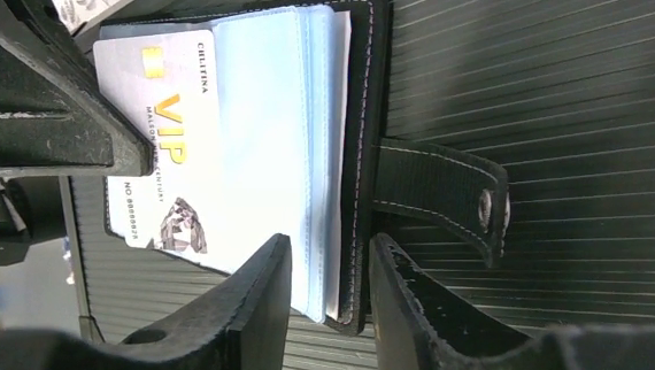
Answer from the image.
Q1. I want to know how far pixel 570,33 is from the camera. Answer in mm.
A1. The camera is 111 millimetres from pixel 570,33.

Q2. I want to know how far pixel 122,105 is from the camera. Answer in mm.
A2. The camera is 202 millimetres from pixel 122,105.

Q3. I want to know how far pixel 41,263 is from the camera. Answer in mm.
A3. The camera is 598 millimetres from pixel 41,263.

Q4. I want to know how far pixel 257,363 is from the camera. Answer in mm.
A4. The camera is 85 millimetres from pixel 257,363.

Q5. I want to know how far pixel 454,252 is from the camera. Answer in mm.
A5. The camera is 136 millimetres from pixel 454,252.

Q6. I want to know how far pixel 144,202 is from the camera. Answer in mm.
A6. The camera is 211 millimetres from pixel 144,202.

